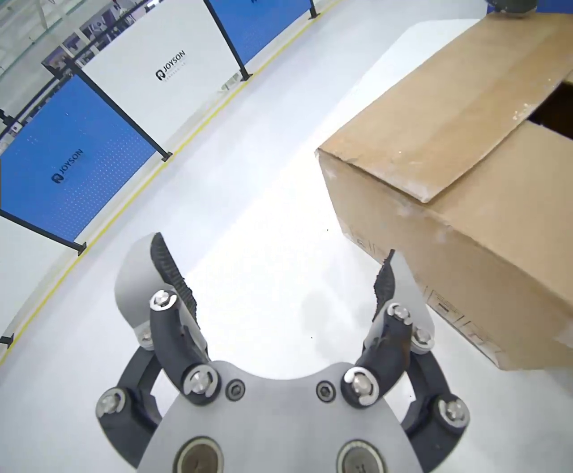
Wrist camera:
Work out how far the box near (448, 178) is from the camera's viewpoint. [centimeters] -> Estimated at 13.6 centimeters.
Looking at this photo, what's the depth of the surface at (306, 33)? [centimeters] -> Roughly 266.6 centimeters.
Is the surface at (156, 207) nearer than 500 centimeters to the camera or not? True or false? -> true
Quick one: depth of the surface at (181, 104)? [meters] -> The camera is 2.370 meters from the surface at (181, 104).
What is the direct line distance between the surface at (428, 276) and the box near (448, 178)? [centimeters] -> It's about 9.6 centimeters.
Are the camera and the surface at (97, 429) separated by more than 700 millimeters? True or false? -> true
